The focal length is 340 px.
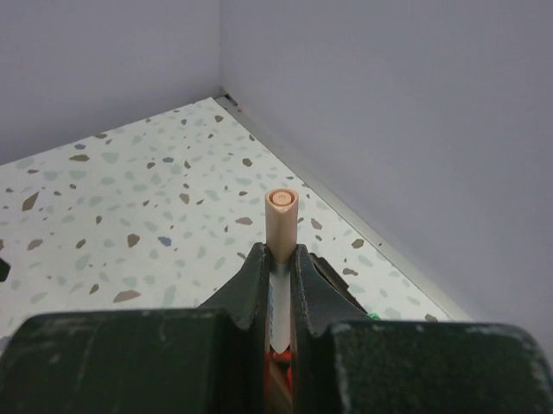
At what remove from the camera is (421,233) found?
1.440ft

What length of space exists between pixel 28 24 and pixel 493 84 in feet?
1.72

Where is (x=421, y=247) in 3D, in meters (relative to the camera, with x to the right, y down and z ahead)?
(0.182, 0.046, 0.448)

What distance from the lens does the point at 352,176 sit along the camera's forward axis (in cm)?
49.3

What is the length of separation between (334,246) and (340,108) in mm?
185

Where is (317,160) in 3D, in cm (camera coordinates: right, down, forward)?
(5.4, -8.1, 53.7)

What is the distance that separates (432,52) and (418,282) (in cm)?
27.3

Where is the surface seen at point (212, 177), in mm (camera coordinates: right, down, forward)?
(-104, -51, 498)

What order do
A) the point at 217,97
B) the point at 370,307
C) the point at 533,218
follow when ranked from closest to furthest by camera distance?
the point at 533,218, the point at 370,307, the point at 217,97

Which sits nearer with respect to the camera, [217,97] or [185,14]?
[185,14]

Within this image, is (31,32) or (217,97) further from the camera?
(217,97)

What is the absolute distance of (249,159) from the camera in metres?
0.53

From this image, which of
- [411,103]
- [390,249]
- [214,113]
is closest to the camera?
[411,103]

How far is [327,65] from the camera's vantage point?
44.1 cm

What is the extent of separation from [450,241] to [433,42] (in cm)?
22.5

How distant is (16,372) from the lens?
0.03 meters

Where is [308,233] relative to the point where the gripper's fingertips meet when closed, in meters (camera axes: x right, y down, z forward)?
(0.034, 0.010, 0.307)

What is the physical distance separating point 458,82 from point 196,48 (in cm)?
43.2

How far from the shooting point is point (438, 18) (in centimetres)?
31.2

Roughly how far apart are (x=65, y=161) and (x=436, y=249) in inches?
20.56

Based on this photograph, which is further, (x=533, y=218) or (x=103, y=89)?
(x=103, y=89)

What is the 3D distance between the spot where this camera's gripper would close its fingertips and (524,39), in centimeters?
27.8

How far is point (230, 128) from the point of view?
0.57 metres

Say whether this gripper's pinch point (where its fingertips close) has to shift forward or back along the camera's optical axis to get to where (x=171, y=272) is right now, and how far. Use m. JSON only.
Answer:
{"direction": "forward", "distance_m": 0.246}

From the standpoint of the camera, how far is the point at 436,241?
426mm

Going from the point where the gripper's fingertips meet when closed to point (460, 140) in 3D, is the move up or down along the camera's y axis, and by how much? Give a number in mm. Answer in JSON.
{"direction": "up", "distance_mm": 92}

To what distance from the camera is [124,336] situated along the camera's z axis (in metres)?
0.03
